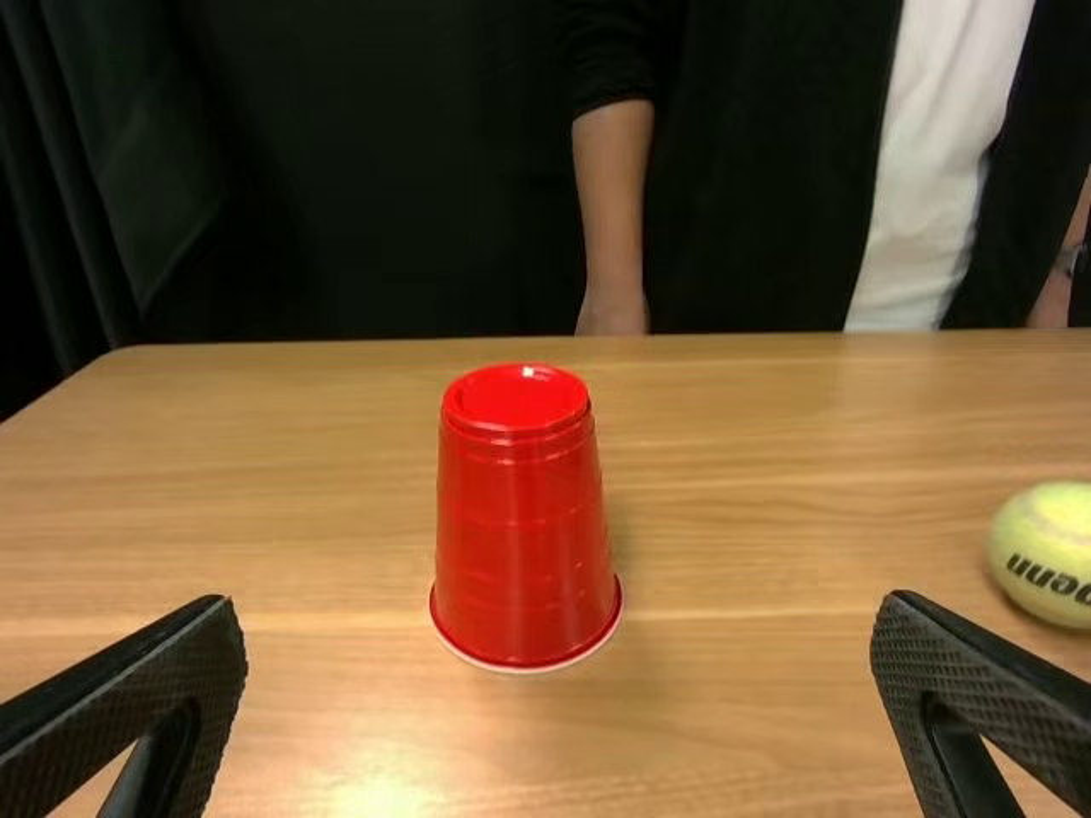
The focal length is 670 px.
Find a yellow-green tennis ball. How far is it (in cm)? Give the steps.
Location: (1047, 553)
Edge pixels: (1038, 484), (1038, 617)
Span in the image = 617 - 484 = 133 px
True span ≈ 6.0 cm
Depth = focal length * true span / span in the image = 670 * 6.0 / 133 = 30.2 cm
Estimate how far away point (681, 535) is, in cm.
37.3
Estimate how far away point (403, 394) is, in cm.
53.3
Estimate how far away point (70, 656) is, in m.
0.304
